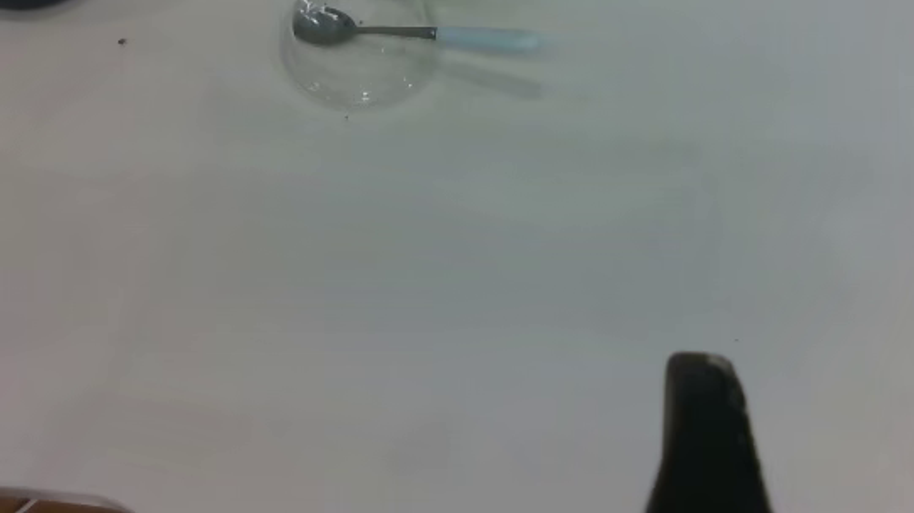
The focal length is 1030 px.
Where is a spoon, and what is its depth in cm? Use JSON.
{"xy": [321, 26], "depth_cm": 57.1}
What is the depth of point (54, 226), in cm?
50.1
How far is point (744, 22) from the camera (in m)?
0.589
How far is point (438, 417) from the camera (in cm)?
46.1
